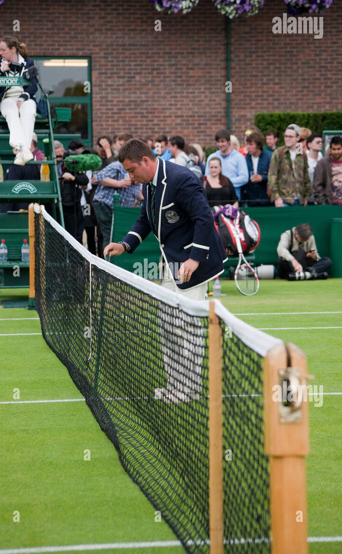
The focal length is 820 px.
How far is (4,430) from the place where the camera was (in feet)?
19.5

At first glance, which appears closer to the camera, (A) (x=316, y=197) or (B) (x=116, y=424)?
(B) (x=116, y=424)

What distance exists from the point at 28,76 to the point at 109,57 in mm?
9891

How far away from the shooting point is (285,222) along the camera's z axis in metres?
15.3

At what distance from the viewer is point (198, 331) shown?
4377 mm

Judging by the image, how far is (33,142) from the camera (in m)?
12.8

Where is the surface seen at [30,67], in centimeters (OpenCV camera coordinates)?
(-207, -310, 1221)

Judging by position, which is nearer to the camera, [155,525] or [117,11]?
[155,525]

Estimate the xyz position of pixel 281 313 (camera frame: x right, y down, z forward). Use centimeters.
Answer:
(150, 49, 1122)

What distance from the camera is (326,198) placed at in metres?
15.8

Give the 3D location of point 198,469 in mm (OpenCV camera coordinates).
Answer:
(141, 973, 4156)

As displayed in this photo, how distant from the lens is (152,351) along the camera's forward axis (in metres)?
5.93

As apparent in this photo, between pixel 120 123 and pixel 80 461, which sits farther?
pixel 120 123

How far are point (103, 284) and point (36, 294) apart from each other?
524 cm

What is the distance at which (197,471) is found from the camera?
4.23 m

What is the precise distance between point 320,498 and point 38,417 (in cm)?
252

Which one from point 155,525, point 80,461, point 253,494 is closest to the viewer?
point 253,494

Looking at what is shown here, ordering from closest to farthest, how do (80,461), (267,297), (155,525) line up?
(155,525) < (80,461) < (267,297)

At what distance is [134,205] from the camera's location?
1481cm

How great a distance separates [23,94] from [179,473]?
28.4 ft

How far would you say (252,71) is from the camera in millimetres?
22228

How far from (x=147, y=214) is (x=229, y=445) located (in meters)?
3.19

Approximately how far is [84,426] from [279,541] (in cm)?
346
